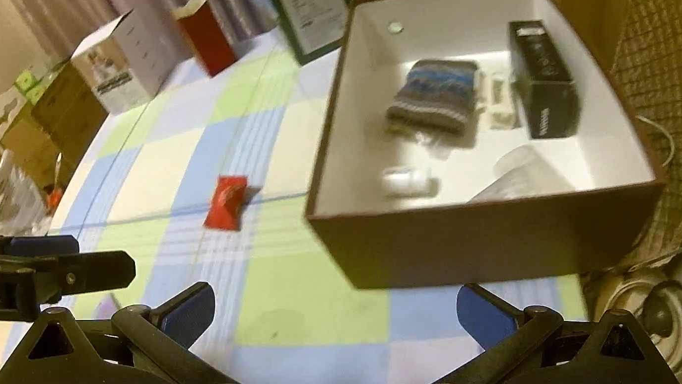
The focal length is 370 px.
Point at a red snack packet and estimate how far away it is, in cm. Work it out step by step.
Location: (231, 188)
Endpoints: (221, 229), (230, 176)
Size in pixels = sqrt((230 - 221)**2 + (229 - 176)**2) = 54 px
Physical size ~ 6.3 cm
Depth = focal length * physical size / size in pixels = 370 * 6.3 / 54 = 43.2 cm
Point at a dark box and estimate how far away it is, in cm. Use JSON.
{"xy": [545, 85], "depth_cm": 29.7}
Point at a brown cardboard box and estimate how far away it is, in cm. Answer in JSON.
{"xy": [443, 239], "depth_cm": 23.6}
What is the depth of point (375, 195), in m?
0.370
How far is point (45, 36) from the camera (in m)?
1.415
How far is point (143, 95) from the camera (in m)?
0.698
